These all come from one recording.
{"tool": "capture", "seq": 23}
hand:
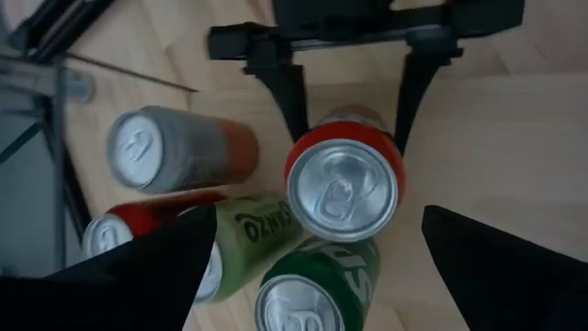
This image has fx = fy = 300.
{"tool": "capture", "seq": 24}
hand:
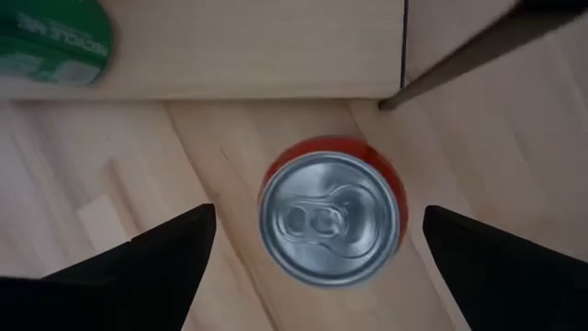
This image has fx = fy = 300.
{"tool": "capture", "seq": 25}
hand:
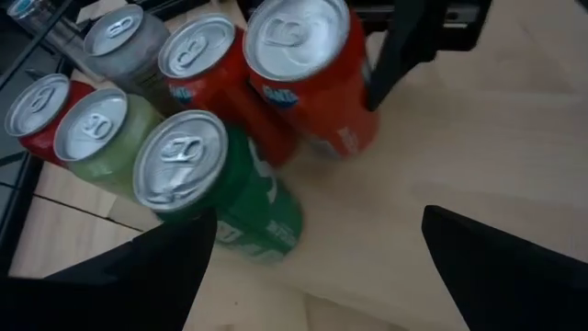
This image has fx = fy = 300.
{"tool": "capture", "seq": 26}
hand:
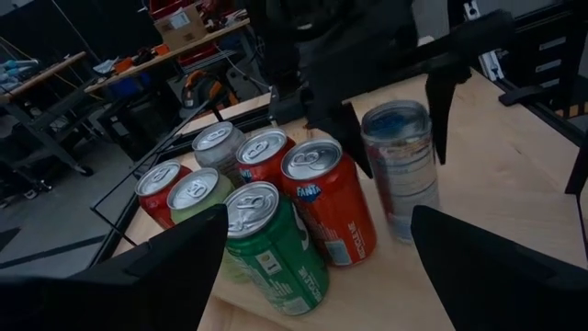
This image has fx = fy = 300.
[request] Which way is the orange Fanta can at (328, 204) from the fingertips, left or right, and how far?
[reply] 1.6 cm right.
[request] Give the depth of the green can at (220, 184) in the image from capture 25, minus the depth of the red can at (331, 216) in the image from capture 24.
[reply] 3.4 cm.
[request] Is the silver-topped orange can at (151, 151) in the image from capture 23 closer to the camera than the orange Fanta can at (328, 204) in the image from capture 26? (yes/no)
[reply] Yes.
